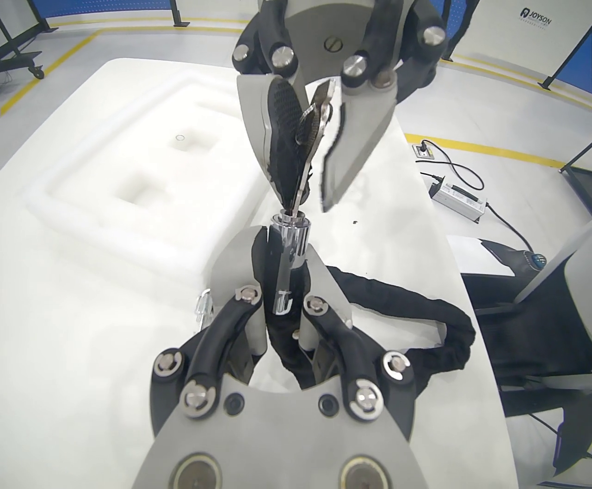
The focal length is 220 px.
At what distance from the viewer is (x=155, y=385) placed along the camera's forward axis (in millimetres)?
68

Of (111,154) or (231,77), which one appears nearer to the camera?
(111,154)

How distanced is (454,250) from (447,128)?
4.633 feet

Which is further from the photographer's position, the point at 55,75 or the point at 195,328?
the point at 55,75

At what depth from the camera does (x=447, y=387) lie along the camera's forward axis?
191 millimetres

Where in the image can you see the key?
(315,134)

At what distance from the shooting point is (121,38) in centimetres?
189.4

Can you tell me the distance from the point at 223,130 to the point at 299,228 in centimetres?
24.9

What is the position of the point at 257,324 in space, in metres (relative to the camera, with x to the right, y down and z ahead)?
(-0.010, 0.030, 0.089)

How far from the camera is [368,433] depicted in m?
0.052

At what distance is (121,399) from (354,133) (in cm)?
23.3

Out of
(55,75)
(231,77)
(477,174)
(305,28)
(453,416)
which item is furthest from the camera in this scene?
(55,75)

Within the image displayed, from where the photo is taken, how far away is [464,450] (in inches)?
6.51

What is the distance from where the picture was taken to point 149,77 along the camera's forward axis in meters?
0.389

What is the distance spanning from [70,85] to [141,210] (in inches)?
86.98

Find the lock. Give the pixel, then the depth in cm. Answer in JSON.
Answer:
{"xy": [292, 232], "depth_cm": 10.3}

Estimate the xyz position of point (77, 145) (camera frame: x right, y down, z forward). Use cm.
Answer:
(-23.3, -11.7, 23.4)

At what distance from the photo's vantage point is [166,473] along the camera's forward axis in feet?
0.156

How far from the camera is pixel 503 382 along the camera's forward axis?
18.52 inches
